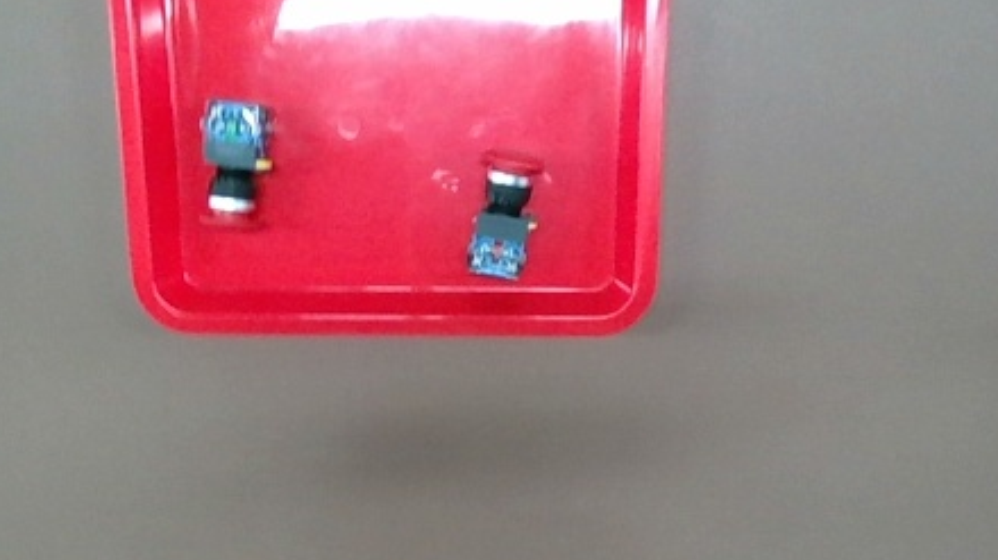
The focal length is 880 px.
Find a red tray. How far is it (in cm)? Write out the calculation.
Location: (418, 35)
Opposite edges: (122, 112), (662, 116)
Size in the image = √((662 − 122)² + (116 − 112)²) = 540 px
Physical size ≈ 33.1 cm
Distance from the camera = focal length × physical size / size in the image = 880 × 33.1 / 540 = 53.9 cm
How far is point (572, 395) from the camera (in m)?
0.605
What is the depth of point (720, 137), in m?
0.569
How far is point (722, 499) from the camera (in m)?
0.622
